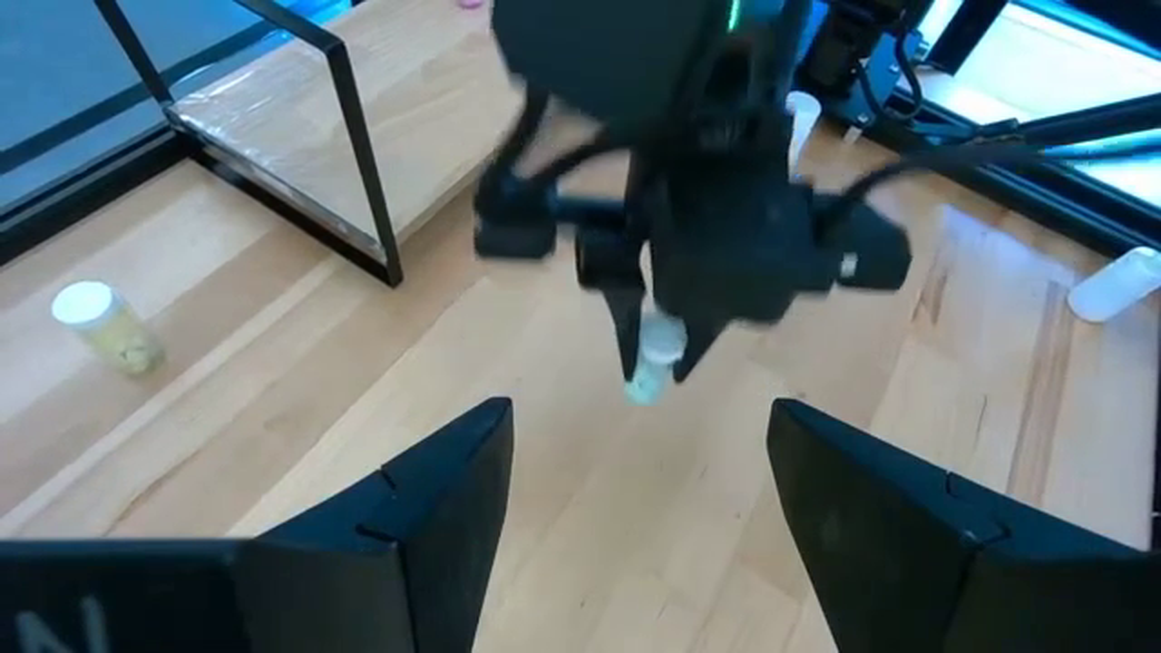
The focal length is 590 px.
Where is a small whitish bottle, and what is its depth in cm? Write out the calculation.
Position in the image: (91, 309)
Edge pixels: (66, 289), (155, 363)
Size in pixels = sqrt((155 - 66)^2 + (363 - 289)^2) = 116 px
Real size ≈ 6.3 cm
Depth = focal length * real size / size in pixels = 590 * 6.3 / 116 = 32.0 cm
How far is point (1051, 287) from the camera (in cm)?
49.5
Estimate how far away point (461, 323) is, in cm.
39.6
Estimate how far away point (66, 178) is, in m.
0.389
